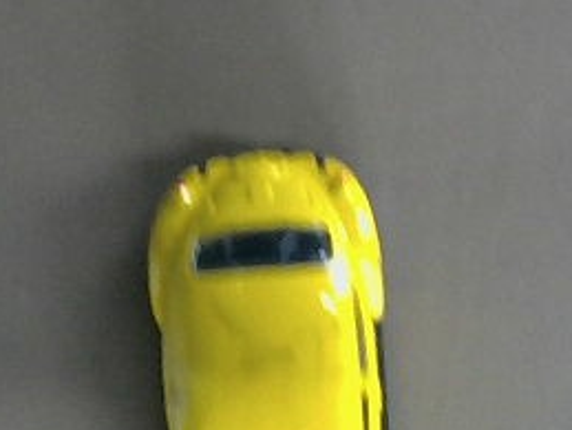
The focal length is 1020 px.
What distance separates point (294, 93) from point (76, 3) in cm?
5.5

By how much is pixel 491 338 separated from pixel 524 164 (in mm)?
42

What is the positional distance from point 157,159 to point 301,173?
0.040 m

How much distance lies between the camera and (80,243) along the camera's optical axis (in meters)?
0.240

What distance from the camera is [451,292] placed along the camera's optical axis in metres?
0.238

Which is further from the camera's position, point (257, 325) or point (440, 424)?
point (440, 424)

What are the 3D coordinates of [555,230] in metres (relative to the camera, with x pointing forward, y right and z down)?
(0.238, 0.064, 0.004)

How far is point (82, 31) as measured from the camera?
24.2 cm

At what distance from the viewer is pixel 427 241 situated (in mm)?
238

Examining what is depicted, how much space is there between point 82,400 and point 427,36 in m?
0.117

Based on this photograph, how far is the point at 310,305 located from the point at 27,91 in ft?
0.288

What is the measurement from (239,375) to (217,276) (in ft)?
0.067

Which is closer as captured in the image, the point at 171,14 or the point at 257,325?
the point at 257,325

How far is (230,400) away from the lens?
0.203 meters

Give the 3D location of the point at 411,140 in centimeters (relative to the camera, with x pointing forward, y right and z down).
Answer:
(23.9, 3.0, -1.8)

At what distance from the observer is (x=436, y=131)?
23.9 centimetres

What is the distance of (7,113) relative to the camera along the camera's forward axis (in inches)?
9.52

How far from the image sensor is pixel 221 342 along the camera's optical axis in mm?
205

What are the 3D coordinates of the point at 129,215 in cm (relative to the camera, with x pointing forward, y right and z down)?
(24.0, -3.6, 0.0)

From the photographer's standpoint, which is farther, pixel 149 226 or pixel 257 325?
pixel 149 226

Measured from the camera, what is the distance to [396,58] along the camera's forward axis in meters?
0.240
